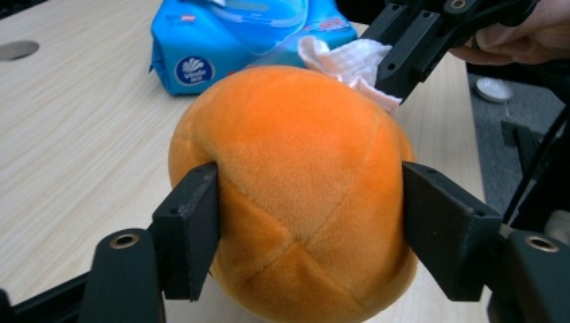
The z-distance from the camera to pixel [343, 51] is 0.115 m.
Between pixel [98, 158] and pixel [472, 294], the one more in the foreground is pixel [472, 294].
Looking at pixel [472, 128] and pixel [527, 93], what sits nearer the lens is pixel [472, 128].
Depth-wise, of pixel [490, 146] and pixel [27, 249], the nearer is pixel [27, 249].
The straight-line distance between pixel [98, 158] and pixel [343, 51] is 0.220 m.
